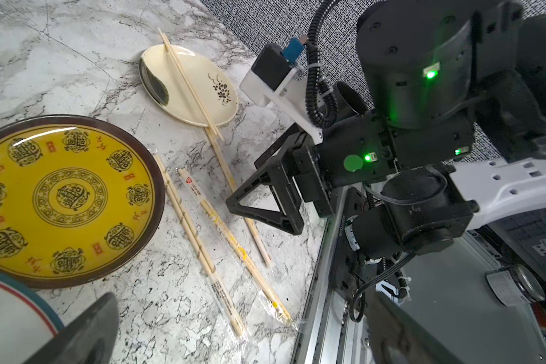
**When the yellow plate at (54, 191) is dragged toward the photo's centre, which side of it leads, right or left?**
right

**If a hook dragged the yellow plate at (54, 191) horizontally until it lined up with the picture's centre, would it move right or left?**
right

